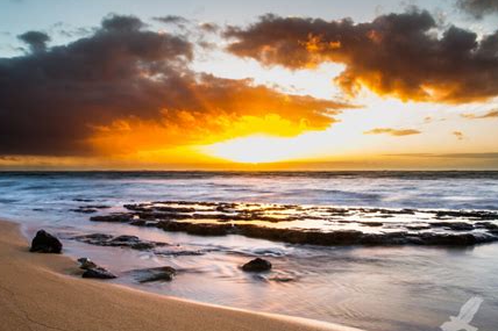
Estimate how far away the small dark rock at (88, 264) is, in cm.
623.8
